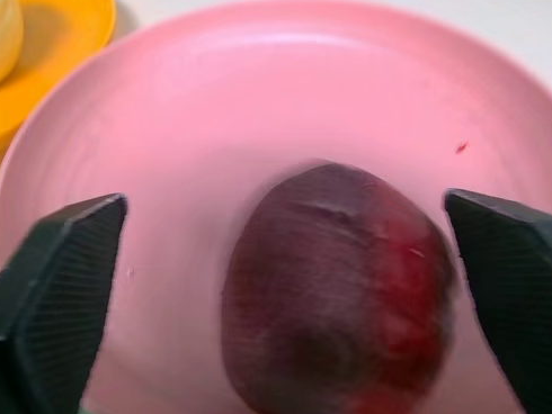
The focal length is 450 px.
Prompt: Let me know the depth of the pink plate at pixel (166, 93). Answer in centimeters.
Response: 19.2 cm.

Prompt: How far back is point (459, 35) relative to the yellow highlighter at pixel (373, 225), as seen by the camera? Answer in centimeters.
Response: I don't see the yellow highlighter anywhere in the frame.

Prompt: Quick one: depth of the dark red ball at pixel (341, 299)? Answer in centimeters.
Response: 9.0 cm.

